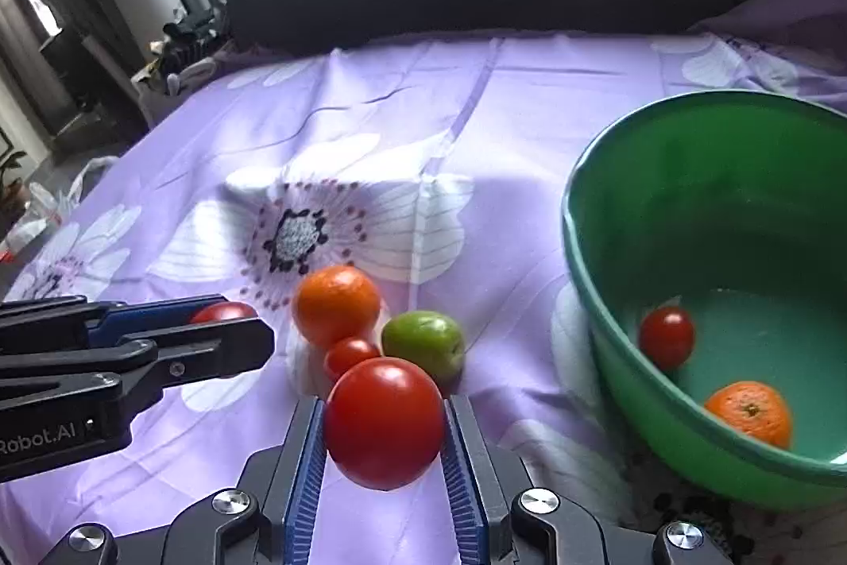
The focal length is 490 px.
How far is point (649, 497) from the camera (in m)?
0.16
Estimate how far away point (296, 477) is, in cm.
8.7
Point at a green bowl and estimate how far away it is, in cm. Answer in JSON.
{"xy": [744, 101], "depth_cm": 19.1}
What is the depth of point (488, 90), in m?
0.41
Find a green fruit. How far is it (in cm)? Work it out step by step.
Position in the image: (423, 342)
Opposite edges: (390, 319), (463, 365)
Size in pixels = sqrt((463 - 390)^2 + (365 - 319)^2) = 86 px
Physical size: about 4.0 cm
Depth = focal length * physical size / size in pixels = 490 * 4.0 / 86 = 22.8 cm
